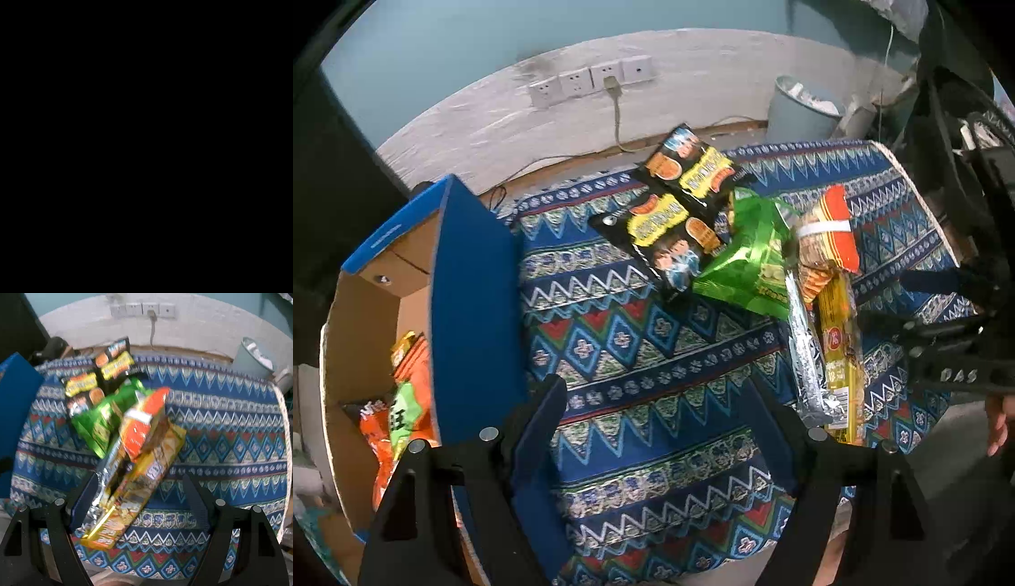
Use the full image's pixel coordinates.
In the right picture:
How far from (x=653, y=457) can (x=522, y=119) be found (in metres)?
0.84

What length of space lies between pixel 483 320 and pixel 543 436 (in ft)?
0.39

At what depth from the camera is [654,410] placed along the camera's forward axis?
0.21 metres

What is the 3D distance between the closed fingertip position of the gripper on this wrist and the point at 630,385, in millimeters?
91

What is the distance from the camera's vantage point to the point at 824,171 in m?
0.29

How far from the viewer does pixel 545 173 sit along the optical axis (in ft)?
2.60

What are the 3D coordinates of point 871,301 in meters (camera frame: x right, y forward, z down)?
(0.251, 0.242, -0.002)

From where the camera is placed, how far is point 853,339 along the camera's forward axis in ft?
0.61

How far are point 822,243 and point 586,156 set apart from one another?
2.721 feet

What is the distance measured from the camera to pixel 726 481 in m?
0.18

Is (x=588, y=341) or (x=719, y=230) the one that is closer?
(x=588, y=341)

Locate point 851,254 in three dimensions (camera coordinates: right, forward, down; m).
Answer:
(0.152, 0.169, -0.038)

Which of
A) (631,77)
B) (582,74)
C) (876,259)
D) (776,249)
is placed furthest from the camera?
(631,77)

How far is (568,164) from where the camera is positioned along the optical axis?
798 millimetres

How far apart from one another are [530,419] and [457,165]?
0.91m

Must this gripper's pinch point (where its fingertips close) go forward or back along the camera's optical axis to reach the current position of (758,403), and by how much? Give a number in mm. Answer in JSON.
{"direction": "back", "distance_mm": 39}

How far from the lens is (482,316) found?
166 mm

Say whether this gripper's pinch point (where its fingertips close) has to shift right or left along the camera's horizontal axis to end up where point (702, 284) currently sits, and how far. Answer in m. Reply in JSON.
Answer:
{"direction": "right", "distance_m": 0.040}

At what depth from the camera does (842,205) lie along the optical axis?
177 millimetres

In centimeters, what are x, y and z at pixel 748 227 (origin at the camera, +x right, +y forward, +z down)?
(8.0, 21.2, -6.3)

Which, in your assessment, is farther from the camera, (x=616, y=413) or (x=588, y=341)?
(x=588, y=341)

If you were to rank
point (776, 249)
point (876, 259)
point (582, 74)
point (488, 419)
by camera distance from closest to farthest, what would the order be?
1. point (488, 419)
2. point (776, 249)
3. point (876, 259)
4. point (582, 74)

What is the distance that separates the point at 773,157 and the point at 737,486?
1.180 ft

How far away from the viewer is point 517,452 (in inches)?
2.61

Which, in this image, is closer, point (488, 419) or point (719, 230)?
point (488, 419)

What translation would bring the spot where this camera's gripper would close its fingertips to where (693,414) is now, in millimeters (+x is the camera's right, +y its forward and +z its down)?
(34, 79, 55)

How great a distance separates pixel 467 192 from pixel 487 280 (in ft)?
0.24
